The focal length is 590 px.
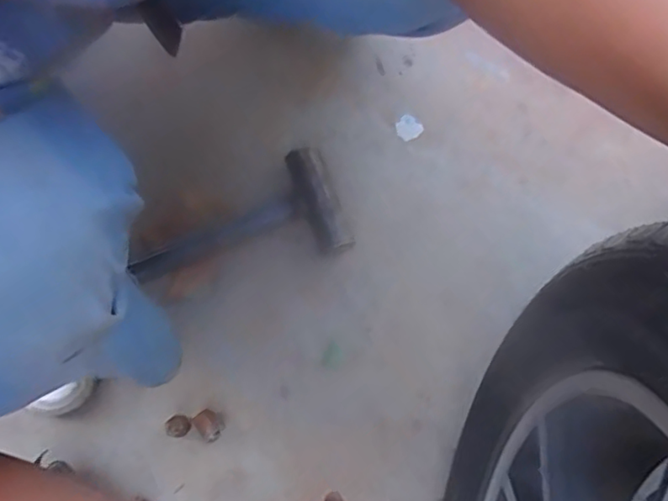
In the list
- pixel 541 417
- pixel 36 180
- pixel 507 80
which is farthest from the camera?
pixel 507 80

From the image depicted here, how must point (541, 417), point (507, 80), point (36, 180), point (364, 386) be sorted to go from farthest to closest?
1. point (507, 80)
2. point (364, 386)
3. point (541, 417)
4. point (36, 180)

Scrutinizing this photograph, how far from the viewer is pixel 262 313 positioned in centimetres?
62.5

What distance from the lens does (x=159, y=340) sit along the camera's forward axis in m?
0.532

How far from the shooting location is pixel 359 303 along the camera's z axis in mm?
642

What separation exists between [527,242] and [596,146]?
145 millimetres

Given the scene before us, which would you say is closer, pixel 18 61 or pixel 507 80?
pixel 18 61

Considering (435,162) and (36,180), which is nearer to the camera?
(36,180)

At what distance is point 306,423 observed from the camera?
0.595m

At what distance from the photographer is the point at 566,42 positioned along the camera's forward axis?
0.865 feet

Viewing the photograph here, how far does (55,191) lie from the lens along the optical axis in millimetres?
247

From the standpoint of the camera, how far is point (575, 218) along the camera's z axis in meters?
0.653

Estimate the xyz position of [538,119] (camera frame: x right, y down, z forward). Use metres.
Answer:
(0.237, -0.151, 0.684)

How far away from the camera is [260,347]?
61.6 cm

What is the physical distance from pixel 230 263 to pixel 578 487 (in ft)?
1.292

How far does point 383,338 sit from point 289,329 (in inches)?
3.93

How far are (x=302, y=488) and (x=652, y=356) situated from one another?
15.69 inches

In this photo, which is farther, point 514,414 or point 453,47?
point 453,47

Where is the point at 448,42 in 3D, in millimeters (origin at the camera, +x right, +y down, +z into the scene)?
(138, -251, 714)

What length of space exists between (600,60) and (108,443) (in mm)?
542

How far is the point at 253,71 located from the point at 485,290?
0.372 metres

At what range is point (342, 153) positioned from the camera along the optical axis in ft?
2.239

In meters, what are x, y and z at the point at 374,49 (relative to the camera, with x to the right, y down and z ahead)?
(0.049, -0.243, 0.715)
